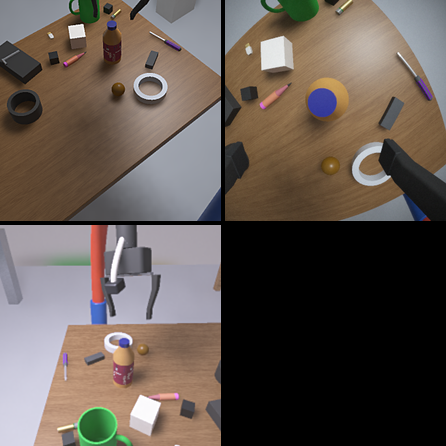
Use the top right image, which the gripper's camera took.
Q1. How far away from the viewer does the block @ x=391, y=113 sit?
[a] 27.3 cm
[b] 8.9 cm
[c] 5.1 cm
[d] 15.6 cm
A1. [a]

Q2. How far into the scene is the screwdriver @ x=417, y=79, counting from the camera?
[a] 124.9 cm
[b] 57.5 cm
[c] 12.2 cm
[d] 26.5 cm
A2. [d]

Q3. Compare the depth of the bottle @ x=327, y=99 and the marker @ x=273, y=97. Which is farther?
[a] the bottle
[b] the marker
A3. [b]

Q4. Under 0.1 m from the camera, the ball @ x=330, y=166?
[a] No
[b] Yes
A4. [a]

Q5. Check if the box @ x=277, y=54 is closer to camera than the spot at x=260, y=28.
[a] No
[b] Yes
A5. [b]

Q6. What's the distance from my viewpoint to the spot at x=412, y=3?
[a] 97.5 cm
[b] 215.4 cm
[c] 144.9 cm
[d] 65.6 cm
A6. [a]

